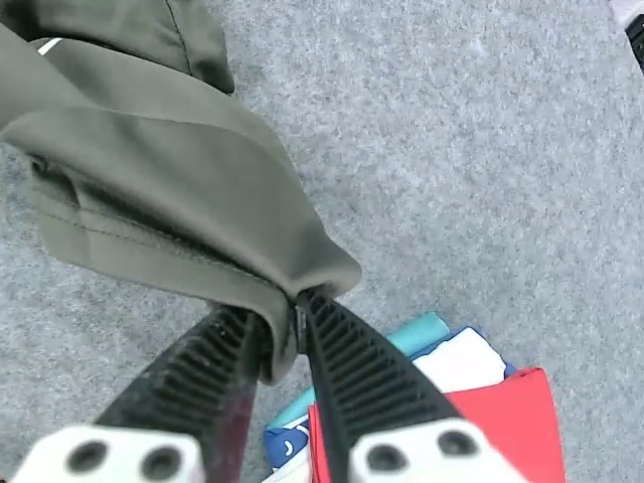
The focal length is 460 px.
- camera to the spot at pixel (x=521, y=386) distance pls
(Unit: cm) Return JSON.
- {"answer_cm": 29.8}
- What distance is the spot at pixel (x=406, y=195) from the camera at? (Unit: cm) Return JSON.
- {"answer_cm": 31.5}
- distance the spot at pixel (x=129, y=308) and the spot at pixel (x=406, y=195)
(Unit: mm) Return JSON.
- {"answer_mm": 192}
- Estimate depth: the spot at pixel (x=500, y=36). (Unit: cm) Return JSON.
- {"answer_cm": 31.5}
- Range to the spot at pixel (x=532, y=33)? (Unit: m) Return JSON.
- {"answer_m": 0.322}
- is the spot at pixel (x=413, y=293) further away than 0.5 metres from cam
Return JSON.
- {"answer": false}
